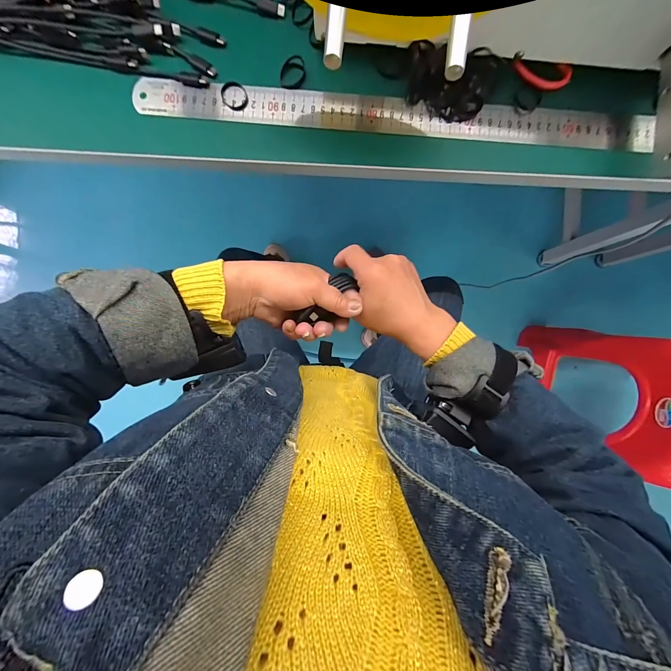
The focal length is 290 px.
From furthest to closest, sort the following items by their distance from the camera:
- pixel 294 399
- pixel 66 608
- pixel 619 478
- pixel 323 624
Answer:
pixel 619 478
pixel 294 399
pixel 323 624
pixel 66 608

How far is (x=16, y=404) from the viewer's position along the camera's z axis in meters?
0.165

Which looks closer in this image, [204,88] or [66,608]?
[66,608]

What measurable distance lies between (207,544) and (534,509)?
6.12 inches

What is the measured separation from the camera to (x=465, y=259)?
1.113 m

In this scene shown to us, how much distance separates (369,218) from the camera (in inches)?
42.06

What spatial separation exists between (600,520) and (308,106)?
42.0cm

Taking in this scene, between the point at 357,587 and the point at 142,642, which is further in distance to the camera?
the point at 357,587

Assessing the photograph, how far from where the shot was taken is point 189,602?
8.3 centimetres

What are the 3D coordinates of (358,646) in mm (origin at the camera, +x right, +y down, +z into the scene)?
(8, 111, 105)

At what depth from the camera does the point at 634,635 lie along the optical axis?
120 millimetres

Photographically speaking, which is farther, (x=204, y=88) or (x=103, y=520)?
(x=204, y=88)

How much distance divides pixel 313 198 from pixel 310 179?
0.194ft

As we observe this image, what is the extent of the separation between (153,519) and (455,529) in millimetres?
109

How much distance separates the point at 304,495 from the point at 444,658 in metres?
0.077

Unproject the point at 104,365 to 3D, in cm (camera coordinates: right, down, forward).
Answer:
(-16.7, 2.2, 21.3)

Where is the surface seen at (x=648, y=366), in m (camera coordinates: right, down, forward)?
(0.690, 0.067, 0.649)

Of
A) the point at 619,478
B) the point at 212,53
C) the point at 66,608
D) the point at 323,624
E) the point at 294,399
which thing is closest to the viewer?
the point at 66,608

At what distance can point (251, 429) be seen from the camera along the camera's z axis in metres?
0.136

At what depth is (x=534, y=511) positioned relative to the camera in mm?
150

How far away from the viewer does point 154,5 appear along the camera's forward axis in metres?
0.288

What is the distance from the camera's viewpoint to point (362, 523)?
0.142m

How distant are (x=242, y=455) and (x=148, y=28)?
1.320 ft
